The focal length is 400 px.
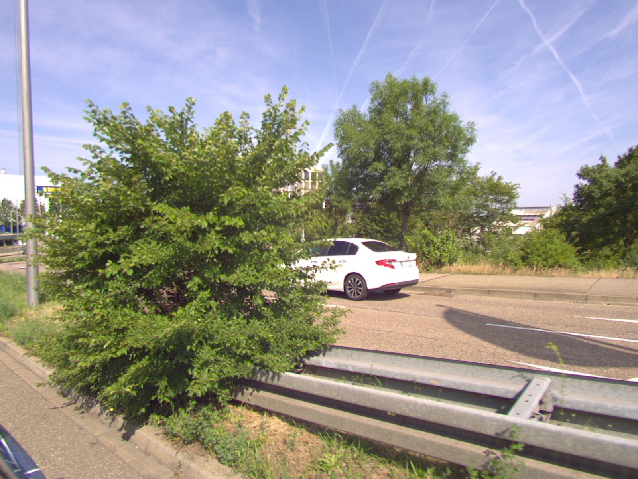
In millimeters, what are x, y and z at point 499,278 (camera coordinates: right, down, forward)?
(5264, 1109, 11699)

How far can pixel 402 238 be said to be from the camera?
9515 millimetres

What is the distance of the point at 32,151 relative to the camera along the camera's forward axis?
829 centimetres

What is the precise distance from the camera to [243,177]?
3.75 meters

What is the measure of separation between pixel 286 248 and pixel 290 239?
33cm

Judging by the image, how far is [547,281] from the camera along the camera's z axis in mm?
10420

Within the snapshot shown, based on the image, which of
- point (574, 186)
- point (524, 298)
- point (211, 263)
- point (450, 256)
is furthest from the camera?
point (574, 186)

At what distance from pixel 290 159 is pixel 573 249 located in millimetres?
11419

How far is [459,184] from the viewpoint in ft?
49.1

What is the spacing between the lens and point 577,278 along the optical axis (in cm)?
1087

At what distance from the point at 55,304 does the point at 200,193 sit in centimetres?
680

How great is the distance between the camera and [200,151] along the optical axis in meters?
3.19

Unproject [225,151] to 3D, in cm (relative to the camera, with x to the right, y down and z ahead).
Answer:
(-79, -72, 332)

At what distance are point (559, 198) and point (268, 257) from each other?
109 ft

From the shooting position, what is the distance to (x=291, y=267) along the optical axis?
3334 millimetres

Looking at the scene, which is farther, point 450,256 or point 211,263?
point 450,256

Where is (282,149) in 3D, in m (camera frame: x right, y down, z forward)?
(-0.33, -0.78, 3.53)

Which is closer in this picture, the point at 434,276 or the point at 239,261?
the point at 239,261

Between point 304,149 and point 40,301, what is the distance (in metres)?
8.20

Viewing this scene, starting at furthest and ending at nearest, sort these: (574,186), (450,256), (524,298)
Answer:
(574,186) > (524,298) > (450,256)

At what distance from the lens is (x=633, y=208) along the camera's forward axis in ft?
48.1

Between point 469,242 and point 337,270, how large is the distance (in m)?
12.3

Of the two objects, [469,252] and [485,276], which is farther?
[469,252]
